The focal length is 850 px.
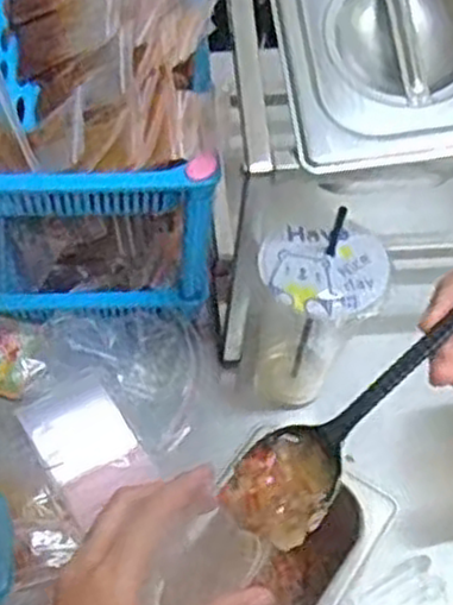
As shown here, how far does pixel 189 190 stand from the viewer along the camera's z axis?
0.587 metres

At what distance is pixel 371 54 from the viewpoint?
0.577 meters

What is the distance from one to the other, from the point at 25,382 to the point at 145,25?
0.287m

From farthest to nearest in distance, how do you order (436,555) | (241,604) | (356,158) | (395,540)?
1. (395,540)
2. (436,555)
3. (356,158)
4. (241,604)

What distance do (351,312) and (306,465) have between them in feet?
0.774

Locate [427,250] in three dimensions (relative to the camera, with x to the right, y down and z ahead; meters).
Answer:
(0.165, -0.041, 0.733)

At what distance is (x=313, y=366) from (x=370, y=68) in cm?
24.7

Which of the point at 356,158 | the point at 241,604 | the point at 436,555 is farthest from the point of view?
the point at 436,555

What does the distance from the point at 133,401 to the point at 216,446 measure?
78 mm

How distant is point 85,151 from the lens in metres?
0.603

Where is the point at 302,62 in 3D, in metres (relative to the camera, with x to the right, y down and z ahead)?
(0.046, -0.146, 0.555)

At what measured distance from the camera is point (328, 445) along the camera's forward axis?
36.0 cm

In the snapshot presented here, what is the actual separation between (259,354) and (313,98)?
22.9cm

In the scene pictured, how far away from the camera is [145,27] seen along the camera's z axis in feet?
2.132

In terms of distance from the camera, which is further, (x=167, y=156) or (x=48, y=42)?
(x=48, y=42)

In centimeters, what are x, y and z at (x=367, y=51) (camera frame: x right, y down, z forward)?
(8.8, -15.7, 57.7)

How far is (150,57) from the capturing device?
61.9 cm

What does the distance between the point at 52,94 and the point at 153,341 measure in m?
0.209

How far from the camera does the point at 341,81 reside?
563 millimetres

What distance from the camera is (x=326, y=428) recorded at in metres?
0.361

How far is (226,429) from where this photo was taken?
2.286ft

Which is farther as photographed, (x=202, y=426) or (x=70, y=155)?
(x=202, y=426)
